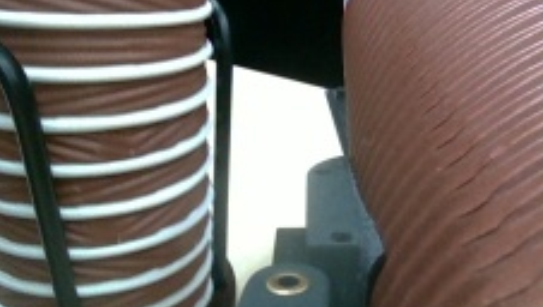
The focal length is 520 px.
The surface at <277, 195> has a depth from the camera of 33.8 centimetres.
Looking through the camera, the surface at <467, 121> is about 7.8 centimetres away.
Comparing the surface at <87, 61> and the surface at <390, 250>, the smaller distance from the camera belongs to the surface at <390, 250>.
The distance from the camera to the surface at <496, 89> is 7.7 centimetres.
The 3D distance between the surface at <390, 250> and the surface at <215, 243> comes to 14.5 centimetres.
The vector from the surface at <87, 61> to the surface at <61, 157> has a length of 2.9 centimetres.
